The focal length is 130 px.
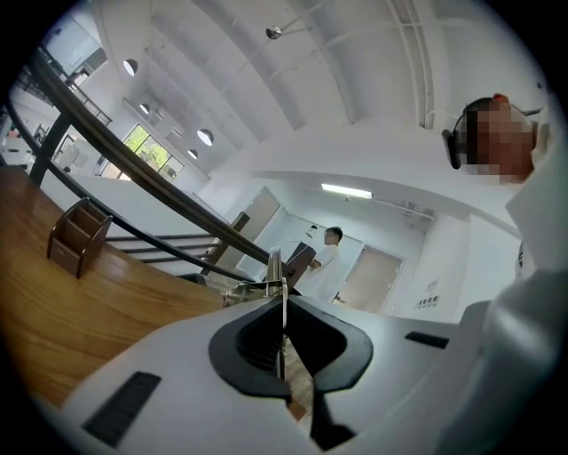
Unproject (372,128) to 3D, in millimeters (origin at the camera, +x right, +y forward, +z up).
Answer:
(1342, 1520, 1522)

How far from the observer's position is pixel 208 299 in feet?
1.568

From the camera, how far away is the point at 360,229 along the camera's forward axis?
2.874 meters

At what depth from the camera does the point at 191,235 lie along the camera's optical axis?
5.692ft

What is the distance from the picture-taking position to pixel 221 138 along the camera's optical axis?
434.6cm

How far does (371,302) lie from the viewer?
217.2cm

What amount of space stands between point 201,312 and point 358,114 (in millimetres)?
3154

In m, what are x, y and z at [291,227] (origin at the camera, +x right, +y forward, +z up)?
(0.242, 3.971, 0.060)

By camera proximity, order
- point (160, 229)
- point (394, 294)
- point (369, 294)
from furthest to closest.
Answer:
point (369, 294)
point (394, 294)
point (160, 229)

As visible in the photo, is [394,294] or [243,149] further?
[243,149]

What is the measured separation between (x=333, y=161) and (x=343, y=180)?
13.42 inches

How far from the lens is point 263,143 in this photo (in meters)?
3.572

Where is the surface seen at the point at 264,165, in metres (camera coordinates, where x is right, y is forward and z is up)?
(-0.377, 2.567, 1.293)

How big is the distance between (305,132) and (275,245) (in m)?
3.010

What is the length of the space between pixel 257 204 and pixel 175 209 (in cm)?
315.2

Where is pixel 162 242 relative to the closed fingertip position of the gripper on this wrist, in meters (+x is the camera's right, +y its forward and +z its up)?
(-0.524, 0.349, -0.003)

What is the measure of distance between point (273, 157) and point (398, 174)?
2.245 metres

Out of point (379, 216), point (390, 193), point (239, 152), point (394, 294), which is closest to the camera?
point (390, 193)

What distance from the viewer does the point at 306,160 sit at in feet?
6.196

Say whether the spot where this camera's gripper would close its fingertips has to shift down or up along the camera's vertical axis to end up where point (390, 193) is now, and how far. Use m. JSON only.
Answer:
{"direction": "up", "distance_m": 0.413}

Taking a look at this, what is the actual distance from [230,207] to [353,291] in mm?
3324

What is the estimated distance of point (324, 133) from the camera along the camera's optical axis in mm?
2090

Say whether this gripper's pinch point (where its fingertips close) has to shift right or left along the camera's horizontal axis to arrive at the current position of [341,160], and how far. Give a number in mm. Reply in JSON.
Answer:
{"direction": "right", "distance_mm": 720}

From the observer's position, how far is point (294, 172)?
76.26 inches

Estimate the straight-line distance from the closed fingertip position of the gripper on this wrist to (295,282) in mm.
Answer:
1209

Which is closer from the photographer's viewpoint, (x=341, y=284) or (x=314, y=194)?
(x=341, y=284)

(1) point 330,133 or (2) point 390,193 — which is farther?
(1) point 330,133
